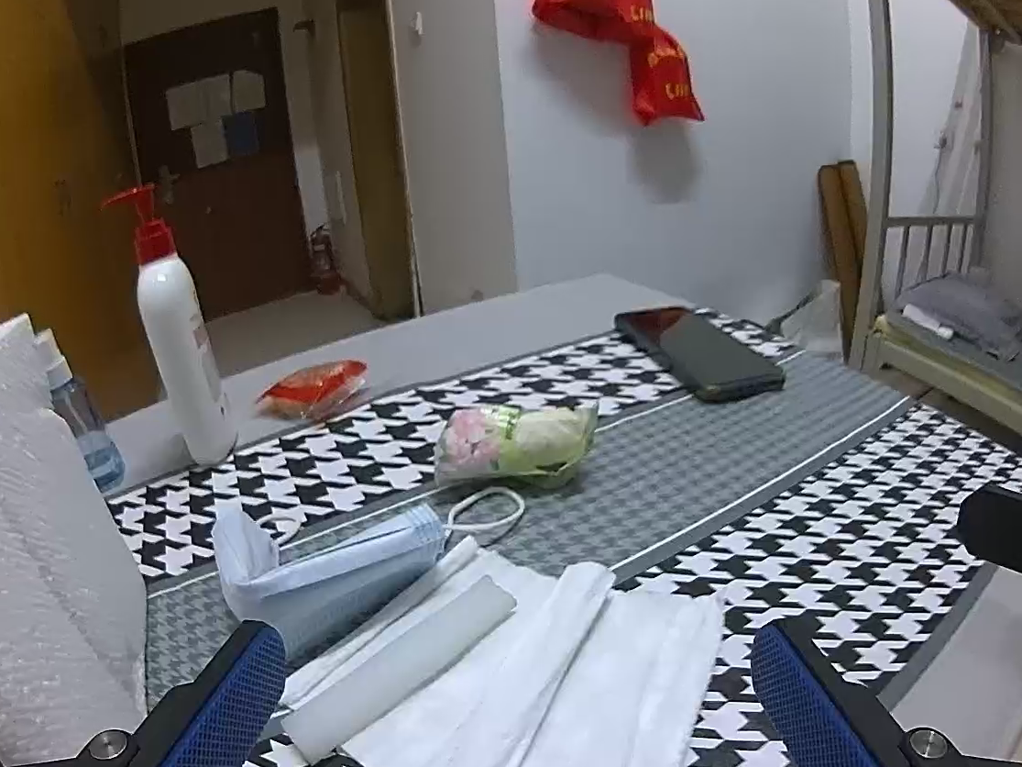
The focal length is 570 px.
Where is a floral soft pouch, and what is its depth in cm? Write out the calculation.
Location: (513, 445)
Edge pixels: (434, 448), (592, 446)
Size in the image = sqrt((592 - 434)^2 + (448 - 446)^2) = 158 px
True size: about 8.3 cm
Distance from the camera = focal length * true size / size in the image = 570 * 8.3 / 158 = 29.9 cm
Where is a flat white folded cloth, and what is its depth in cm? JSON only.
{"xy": [550, 720], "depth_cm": 19.2}
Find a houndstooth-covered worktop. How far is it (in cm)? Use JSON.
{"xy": [834, 555], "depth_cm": 24.5}
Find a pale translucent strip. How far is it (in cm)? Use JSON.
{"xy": [403, 670], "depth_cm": 20.6}
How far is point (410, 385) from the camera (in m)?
0.432
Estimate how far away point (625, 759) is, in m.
0.173
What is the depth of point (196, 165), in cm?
283.8
